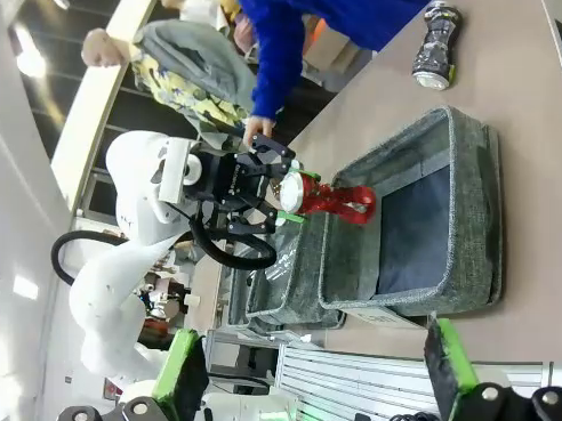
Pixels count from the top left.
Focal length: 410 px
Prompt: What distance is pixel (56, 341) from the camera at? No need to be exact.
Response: 493 cm.

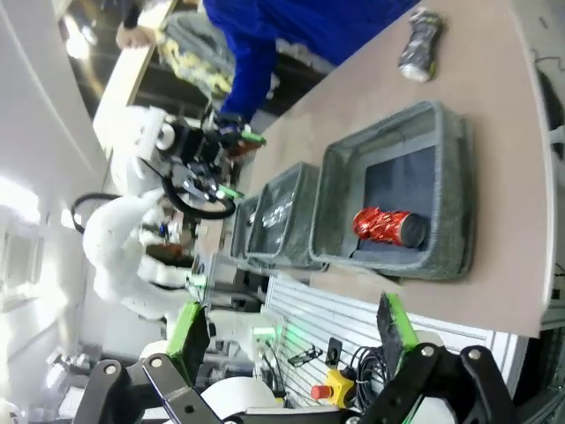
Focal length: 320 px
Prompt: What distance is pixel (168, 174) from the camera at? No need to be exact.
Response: 52 cm.

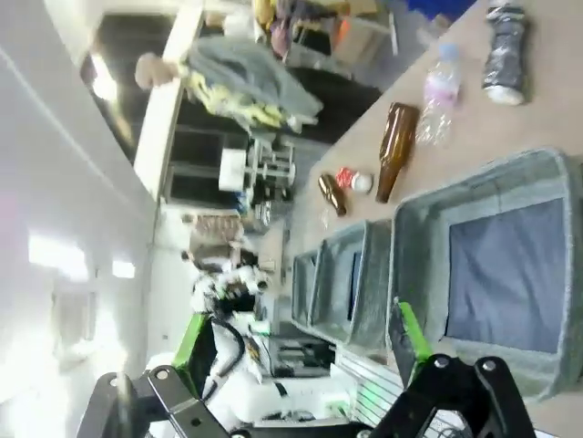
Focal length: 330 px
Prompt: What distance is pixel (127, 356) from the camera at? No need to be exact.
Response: 416 cm.

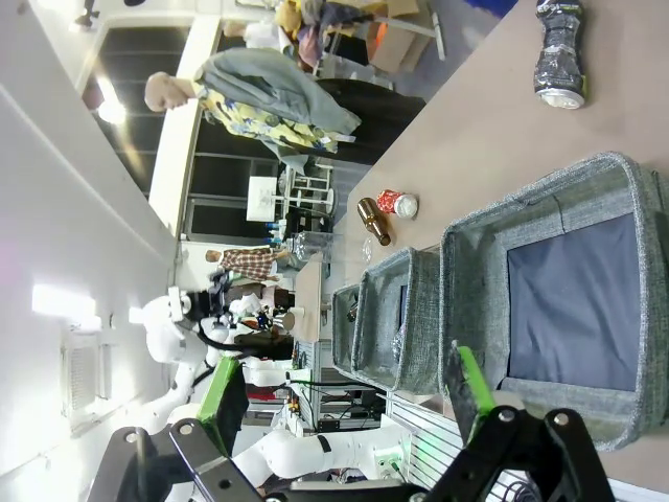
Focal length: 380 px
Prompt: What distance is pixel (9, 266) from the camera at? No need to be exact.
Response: 159 cm.

